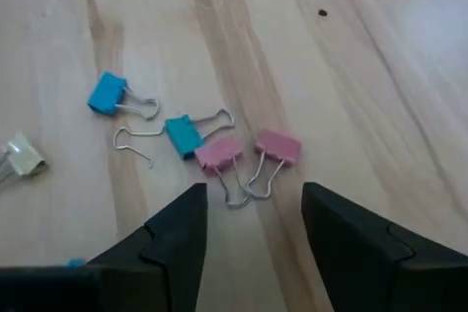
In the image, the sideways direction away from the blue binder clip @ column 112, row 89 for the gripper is right.
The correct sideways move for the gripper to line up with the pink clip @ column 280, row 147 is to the right.
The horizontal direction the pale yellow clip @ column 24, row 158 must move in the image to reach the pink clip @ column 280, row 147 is right.
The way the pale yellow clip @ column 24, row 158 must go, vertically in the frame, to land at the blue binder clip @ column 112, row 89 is up.
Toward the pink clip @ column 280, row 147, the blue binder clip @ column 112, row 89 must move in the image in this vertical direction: down.
